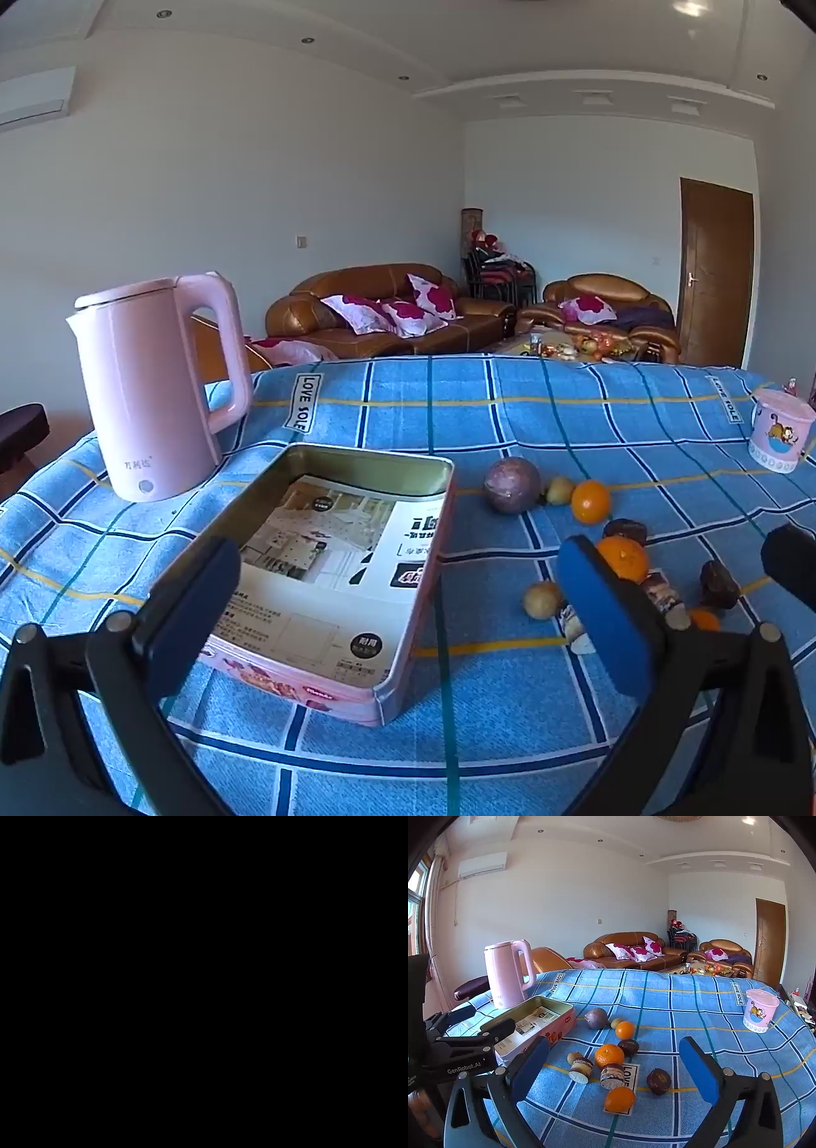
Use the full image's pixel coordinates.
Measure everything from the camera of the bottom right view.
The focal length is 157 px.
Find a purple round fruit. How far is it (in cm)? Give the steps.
Position in the image: (596, 1018)
Edge pixels: (593, 1008), (600, 1029)
Span in the image = sqrt((600 - 593)**2 + (1029 - 1008)**2) = 22 px
Physical span ~ 4.6 cm
Distance = focal length * physical span / span in the image = 157 * 4.6 / 22 = 32.8 cm
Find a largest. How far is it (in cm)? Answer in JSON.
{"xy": [609, 1055], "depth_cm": 22.3}
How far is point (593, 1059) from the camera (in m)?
0.256
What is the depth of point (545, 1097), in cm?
17.4
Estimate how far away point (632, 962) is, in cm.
228.1
